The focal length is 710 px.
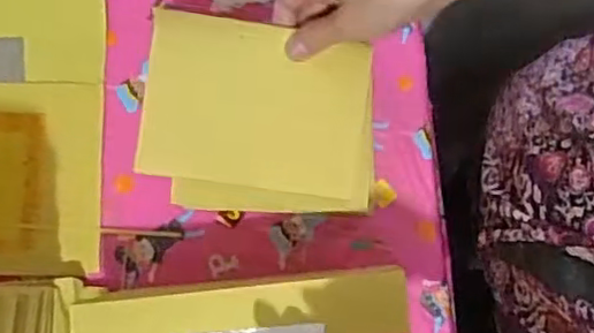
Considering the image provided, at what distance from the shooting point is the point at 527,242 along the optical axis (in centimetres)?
44.6

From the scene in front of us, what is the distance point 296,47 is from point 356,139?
0.079m

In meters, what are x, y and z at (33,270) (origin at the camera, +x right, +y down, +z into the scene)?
(-0.217, 0.086, 0.607)

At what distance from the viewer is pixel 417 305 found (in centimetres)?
59.0

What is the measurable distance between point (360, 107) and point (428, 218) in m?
0.134

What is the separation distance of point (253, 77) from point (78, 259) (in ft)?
0.743

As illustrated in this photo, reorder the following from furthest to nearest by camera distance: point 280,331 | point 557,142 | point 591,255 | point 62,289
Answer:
point 62,289, point 280,331, point 557,142, point 591,255

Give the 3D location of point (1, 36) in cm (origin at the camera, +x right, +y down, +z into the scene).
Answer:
(-25.2, -11.1, 63.0)

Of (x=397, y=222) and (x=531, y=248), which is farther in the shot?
(x=397, y=222)

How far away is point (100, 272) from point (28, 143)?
0.418 feet

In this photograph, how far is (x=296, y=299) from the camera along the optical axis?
1.627 ft

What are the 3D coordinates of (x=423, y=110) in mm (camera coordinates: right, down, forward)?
(109, -49, 607)

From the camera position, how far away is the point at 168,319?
1.648 feet

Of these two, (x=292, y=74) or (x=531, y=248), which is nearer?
(x=531, y=248)

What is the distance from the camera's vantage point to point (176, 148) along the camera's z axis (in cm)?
51.0

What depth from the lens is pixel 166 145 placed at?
50.9 cm

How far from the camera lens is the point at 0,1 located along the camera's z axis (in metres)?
0.629

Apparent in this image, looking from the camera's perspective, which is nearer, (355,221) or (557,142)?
(557,142)

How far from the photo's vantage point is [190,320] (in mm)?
502

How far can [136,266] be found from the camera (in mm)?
608

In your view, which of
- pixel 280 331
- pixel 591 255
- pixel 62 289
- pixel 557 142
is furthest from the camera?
pixel 62 289

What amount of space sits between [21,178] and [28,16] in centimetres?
13.8

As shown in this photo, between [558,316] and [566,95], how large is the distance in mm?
140
